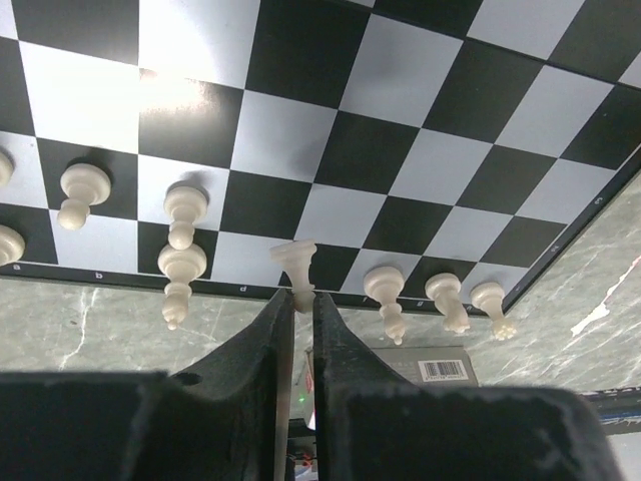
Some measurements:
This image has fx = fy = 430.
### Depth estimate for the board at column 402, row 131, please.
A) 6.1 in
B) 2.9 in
A

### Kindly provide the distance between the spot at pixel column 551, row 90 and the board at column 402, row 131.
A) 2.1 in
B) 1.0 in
A

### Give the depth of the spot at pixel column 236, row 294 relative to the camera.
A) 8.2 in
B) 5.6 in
A

